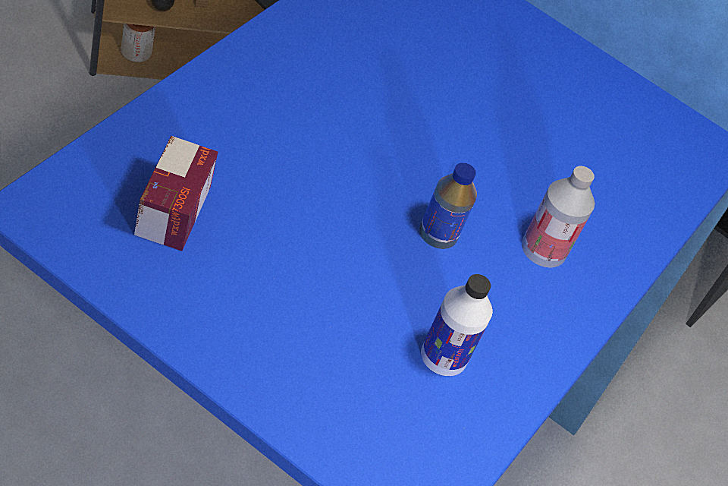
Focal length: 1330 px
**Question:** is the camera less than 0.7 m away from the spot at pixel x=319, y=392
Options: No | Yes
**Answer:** No

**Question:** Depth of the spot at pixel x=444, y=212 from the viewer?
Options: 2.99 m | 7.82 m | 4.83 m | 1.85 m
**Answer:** 1.85 m

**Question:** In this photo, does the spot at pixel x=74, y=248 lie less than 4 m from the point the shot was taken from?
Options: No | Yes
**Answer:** Yes

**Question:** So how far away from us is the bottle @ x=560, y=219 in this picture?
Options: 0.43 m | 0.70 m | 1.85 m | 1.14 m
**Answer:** 1.85 m

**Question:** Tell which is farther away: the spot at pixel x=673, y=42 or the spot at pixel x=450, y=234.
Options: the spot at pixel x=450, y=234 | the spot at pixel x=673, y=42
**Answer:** the spot at pixel x=673, y=42

